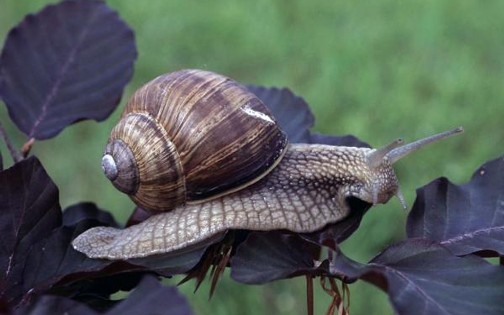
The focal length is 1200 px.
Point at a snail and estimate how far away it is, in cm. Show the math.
Position in the image: (227, 168)
Opposite edges: (105, 171), (461, 131)
Span in the image = √((461 − 105)² + (171 − 131)²) = 358 px
True span ≈ 8.1 cm
Distance from the camera = focal length × true span / span in the image = 1200 × 8.1 / 358 = 27.2 cm
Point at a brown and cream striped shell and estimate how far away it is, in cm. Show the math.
Position in the image: (191, 140)
Opposite edges: (102, 161), (276, 122)
Span in the image = √((276 − 102)² + (161 − 122)²) = 178 px
True span ≈ 4.0 cm
Distance from the camera = focal length × true span / span in the image = 1200 × 4.0 / 178 = 27.0 cm
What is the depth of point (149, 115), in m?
0.269
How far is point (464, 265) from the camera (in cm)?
21.4
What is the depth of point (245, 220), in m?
0.265
